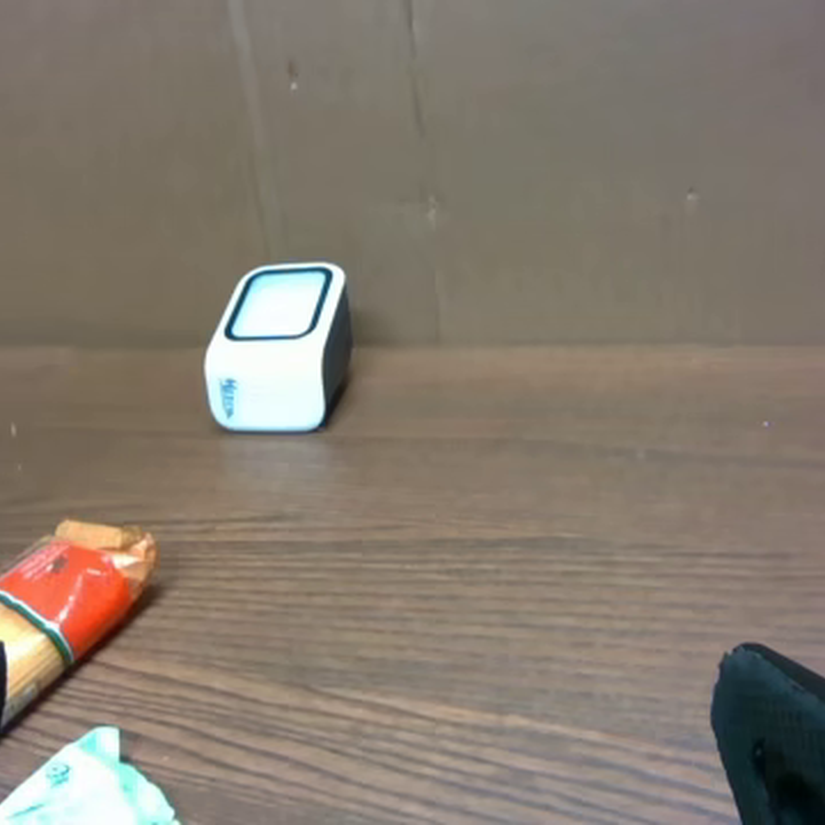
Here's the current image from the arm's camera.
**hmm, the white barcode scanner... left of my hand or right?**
With respect to the fingers, the white barcode scanner is located on the left.

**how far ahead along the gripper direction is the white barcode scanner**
Only counting the approach direction, the white barcode scanner is forward of the fingertip plane by 41.6 cm.

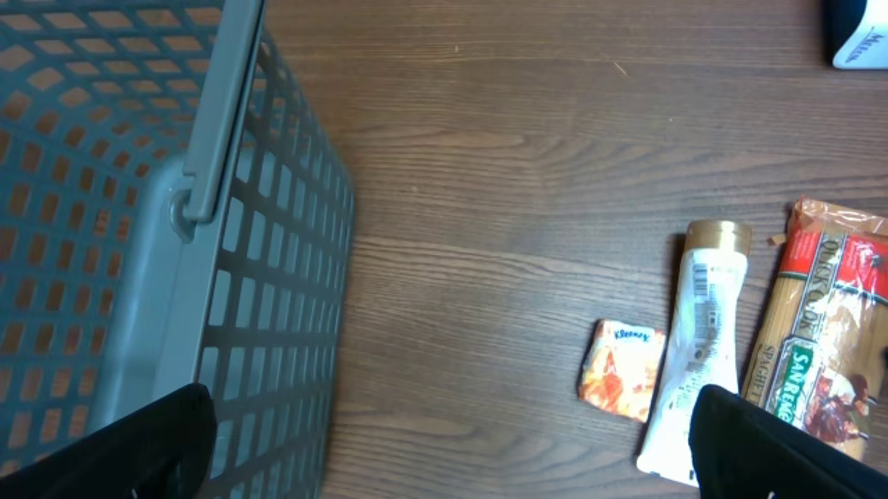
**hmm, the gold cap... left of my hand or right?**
With respect to the fingers, the gold cap is located on the right.

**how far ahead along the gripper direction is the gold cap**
Only counting the approach direction, the gold cap is forward of the fingertip plane by 25.9 cm.

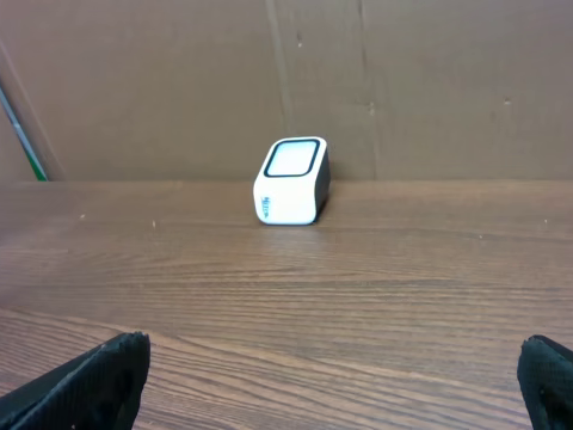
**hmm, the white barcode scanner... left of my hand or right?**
With respect to the fingers, the white barcode scanner is located on the left.

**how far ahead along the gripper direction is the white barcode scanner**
Only counting the approach direction, the white barcode scanner is forward of the fingertip plane by 41.5 cm.

